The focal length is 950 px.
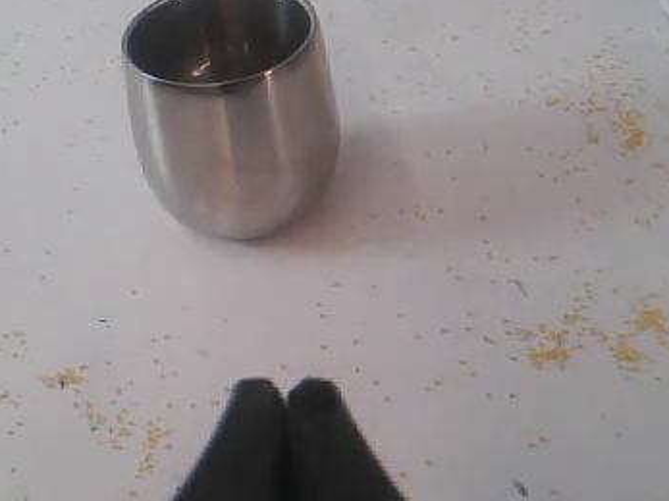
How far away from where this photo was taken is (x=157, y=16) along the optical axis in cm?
33.1

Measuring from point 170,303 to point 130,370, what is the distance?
31 mm

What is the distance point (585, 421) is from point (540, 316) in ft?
0.14

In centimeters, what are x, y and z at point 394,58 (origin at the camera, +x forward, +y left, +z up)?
(43.1, -2.7, 8.7)

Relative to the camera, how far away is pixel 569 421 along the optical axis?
0.29m

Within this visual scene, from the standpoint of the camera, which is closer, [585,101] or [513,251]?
[513,251]

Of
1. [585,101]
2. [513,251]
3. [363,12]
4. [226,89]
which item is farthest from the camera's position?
[363,12]

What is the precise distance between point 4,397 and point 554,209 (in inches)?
8.00

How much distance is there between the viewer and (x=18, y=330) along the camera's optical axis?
32.8 centimetres

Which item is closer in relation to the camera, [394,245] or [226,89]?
[226,89]

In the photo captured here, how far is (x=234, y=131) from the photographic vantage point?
30.9 centimetres

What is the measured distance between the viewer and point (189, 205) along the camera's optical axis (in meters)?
0.34

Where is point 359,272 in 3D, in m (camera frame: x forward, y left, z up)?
(0.336, -0.009, -0.008)

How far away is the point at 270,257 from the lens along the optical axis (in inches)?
13.57

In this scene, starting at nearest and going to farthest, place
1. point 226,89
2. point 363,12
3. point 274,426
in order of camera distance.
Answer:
point 274,426, point 226,89, point 363,12

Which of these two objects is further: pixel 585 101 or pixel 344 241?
pixel 585 101

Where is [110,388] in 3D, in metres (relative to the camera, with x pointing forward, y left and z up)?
(0.308, 0.073, -0.045)

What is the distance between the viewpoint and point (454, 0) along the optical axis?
1.519ft

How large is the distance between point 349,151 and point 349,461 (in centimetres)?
29.5

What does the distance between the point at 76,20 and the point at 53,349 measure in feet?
0.73

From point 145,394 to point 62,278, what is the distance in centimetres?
6.6

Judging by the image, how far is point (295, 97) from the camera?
1.026 ft

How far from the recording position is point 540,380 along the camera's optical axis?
0.30 metres
